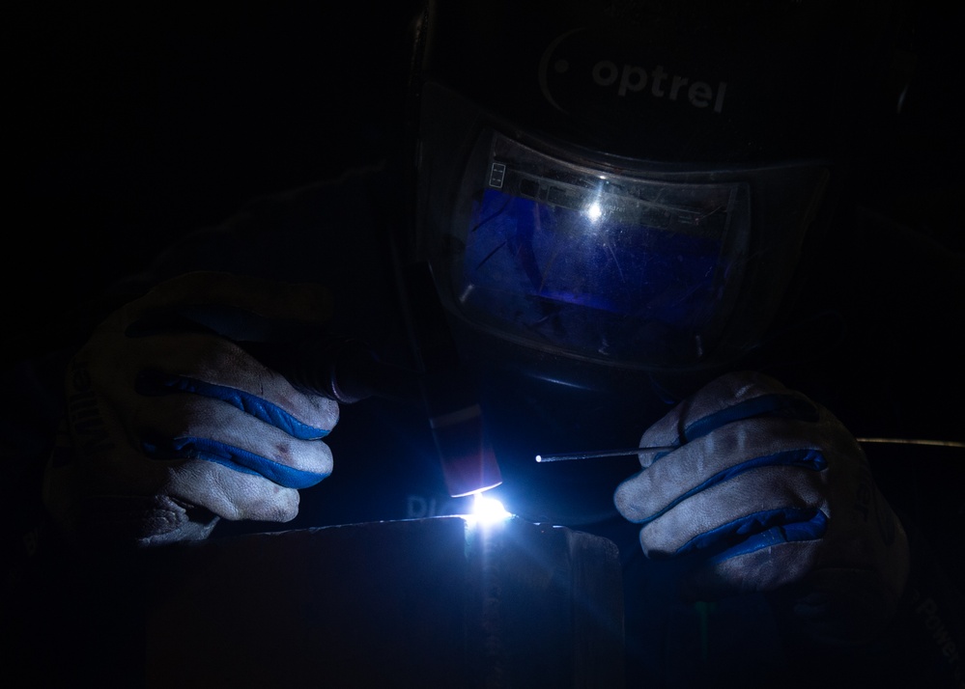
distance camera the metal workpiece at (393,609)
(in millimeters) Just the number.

341

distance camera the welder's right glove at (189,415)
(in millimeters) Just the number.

416

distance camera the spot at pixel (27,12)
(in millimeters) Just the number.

593

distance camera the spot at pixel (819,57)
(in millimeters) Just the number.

428

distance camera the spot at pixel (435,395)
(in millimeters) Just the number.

350

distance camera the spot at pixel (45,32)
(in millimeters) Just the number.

604

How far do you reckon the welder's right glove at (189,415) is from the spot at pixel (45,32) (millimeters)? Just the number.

387

